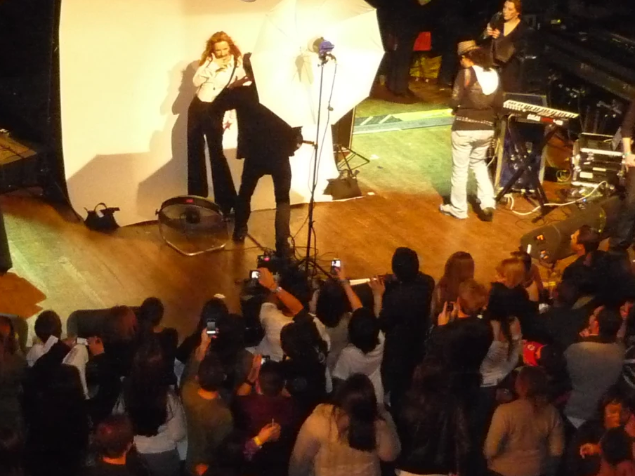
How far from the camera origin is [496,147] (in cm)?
1104

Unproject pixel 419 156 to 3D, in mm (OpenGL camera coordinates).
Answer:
(860, 706, -12213)

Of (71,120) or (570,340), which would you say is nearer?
(570,340)

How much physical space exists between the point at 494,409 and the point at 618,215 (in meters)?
4.48

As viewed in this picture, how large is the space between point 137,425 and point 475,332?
1.60 meters

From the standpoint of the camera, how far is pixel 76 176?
33.4 ft

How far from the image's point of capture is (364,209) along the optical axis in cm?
1091

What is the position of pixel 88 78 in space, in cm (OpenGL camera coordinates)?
(-164, 114, -993)

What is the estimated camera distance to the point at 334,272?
733 cm

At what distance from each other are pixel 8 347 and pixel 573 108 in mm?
7236

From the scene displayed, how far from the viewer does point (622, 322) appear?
21.5ft

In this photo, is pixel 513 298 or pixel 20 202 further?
pixel 20 202

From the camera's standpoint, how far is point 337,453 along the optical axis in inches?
214

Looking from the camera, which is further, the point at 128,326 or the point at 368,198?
the point at 368,198

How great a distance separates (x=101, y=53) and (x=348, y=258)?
7.50ft

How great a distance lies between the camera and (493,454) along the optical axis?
19.1 feet

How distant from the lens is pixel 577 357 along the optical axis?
244 inches

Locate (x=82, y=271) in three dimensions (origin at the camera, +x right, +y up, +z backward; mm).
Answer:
(-1595, -231, -9468)

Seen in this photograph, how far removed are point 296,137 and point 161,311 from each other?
12.4 feet

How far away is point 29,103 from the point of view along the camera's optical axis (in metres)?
10.8

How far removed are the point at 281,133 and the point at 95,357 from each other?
12.3 ft
